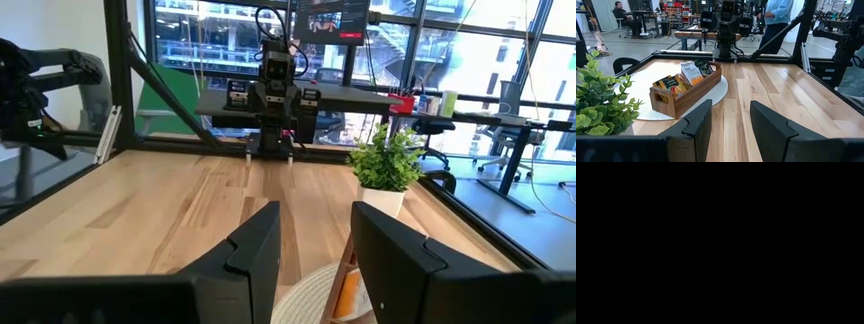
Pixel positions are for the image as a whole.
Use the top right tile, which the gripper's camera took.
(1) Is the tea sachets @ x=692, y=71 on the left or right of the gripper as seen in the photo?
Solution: The tea sachets @ x=692, y=71? left.
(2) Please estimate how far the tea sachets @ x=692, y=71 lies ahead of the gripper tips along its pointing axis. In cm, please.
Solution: I'd say 31.2 centimetres.
